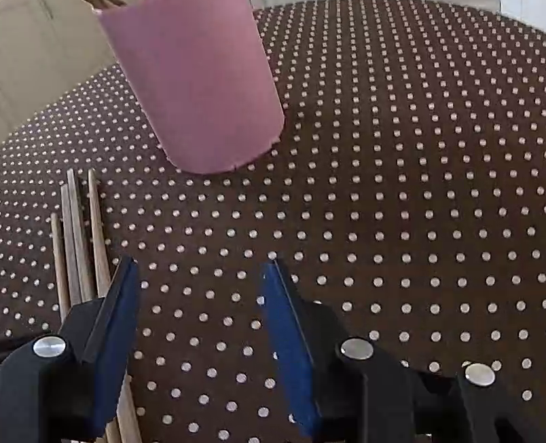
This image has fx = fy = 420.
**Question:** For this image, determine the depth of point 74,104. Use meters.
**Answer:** Roughly 0.368 meters

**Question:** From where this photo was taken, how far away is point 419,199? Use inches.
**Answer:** Roughly 7.6 inches

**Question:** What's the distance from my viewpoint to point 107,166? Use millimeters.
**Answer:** Roughly 275 millimeters

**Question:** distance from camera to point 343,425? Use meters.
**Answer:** Roughly 0.072 meters

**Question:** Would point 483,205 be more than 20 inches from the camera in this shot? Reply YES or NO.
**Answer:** NO

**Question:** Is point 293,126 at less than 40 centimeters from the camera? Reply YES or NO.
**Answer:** YES

